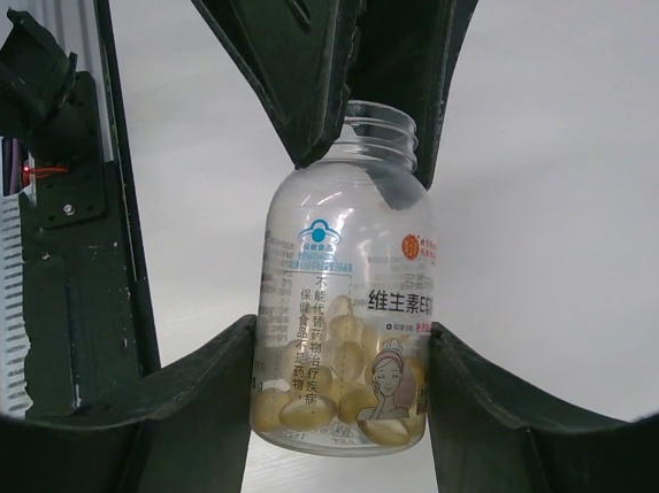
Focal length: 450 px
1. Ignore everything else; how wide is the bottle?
46 millimeters
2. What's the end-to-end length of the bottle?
92 millimeters
